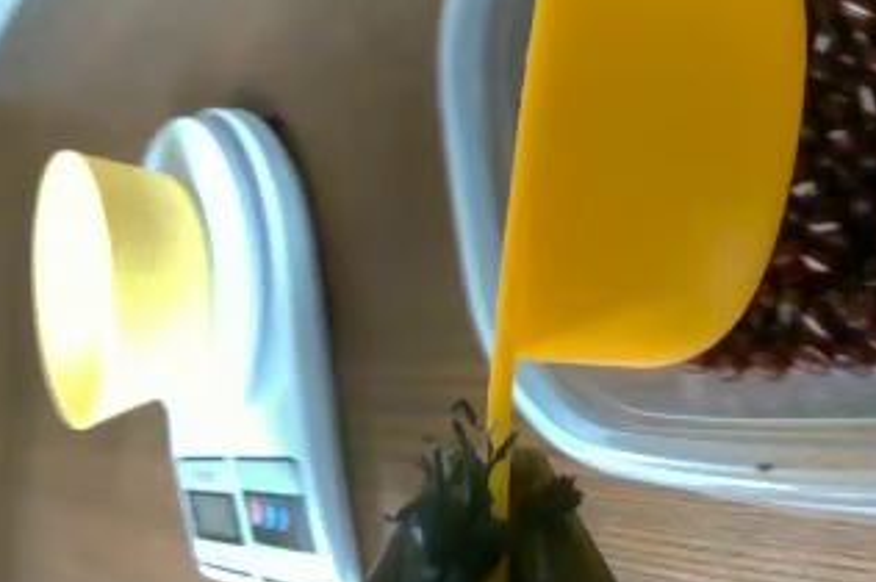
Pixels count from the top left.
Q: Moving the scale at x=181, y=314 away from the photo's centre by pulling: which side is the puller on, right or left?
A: Left
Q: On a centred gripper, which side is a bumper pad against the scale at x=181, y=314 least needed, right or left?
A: Right
